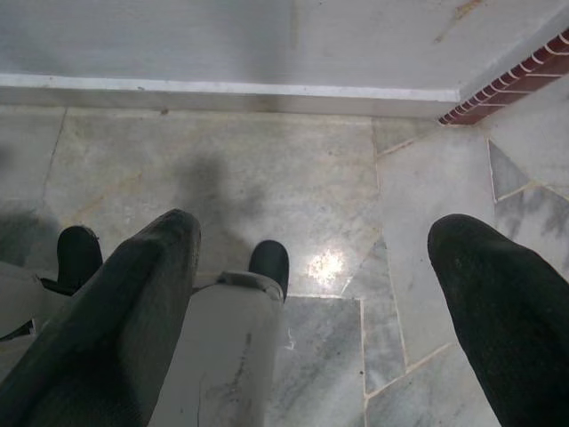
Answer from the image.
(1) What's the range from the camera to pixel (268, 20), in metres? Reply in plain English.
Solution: Pixel (268, 20) is at a depth of 0.395 metres.
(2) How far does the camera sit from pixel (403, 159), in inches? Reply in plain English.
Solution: Pixel (403, 159) has a depth from the camera of 25.8 inches.
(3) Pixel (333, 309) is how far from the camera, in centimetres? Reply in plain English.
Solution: Along the camera's viewing axis, pixel (333, 309) is 63.2 centimetres out.
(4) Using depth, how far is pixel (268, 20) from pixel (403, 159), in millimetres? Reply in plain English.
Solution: Pixel (268, 20) and pixel (403, 159) are 370 millimetres apart.
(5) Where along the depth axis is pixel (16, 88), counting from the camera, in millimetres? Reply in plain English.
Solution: From where the picture was taken, pixel (16, 88) is about 582 millimetres away.
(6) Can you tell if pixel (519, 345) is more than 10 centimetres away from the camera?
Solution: nope
